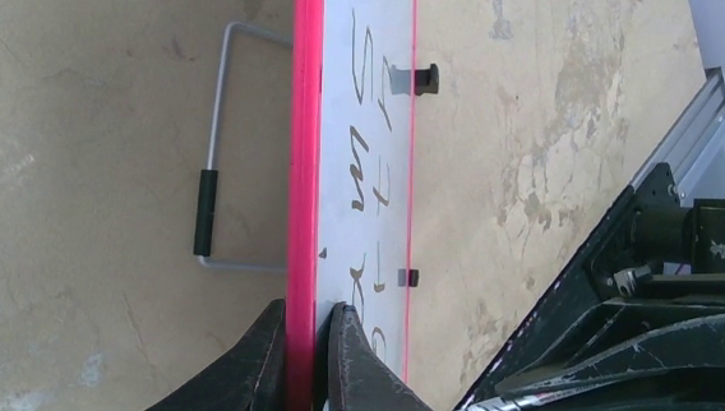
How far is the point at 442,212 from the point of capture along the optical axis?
0.469 m

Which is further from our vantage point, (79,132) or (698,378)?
(79,132)

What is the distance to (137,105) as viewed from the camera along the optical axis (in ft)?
1.026

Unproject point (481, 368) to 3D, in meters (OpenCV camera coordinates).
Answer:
(0.110, 0.151, 0.508)

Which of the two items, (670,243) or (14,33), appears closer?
(14,33)

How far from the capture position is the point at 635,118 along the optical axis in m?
0.655

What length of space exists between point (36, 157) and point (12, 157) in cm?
1.1

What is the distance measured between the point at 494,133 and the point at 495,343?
7.73 inches

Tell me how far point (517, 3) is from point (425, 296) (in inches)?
11.18

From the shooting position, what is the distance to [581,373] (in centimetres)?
26.5

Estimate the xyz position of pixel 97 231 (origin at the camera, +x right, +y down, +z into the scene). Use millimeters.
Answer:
(-149, 15, 301)

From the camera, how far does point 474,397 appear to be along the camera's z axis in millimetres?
499

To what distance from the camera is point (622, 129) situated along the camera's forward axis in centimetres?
63.8

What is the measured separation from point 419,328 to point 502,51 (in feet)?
0.851

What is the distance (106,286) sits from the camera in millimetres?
305

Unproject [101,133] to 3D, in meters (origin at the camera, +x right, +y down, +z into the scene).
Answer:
(-0.146, -0.040, 0.301)

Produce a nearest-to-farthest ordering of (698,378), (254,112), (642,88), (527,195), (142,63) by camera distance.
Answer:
(698,378) < (142,63) < (254,112) < (527,195) < (642,88)

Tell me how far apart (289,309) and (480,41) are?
1.398ft

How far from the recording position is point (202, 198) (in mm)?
335

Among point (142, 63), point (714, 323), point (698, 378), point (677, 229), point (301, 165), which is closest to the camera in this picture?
point (301, 165)

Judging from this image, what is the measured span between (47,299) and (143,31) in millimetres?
159

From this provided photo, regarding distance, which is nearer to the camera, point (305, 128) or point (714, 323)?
point (305, 128)

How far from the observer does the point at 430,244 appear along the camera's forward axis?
0.462m
